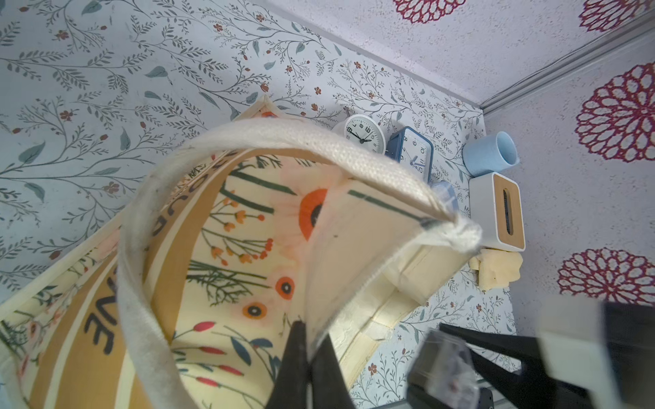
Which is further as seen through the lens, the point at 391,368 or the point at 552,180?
the point at 552,180

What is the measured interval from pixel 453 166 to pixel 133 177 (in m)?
0.68

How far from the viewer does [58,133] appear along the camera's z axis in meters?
0.29

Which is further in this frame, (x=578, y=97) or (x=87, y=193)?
(x=578, y=97)

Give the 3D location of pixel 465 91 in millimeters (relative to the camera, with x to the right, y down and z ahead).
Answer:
(482, -327, 716)

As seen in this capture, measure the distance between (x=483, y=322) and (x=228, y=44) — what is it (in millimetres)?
781

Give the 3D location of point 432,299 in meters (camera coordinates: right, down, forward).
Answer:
(0.259, 0.195, 0.490)

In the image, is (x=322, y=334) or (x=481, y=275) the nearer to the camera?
(x=322, y=334)

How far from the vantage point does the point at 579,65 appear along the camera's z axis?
1.957ft

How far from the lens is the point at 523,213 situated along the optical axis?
2.235 ft

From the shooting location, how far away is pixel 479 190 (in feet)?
2.01

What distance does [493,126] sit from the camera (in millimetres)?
787

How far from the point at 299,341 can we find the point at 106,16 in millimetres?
499

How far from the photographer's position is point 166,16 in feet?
1.23

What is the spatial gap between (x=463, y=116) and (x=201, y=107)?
68.4cm

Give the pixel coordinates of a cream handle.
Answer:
(148, 198)

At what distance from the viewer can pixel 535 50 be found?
0.58 metres

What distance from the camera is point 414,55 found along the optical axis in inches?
23.83
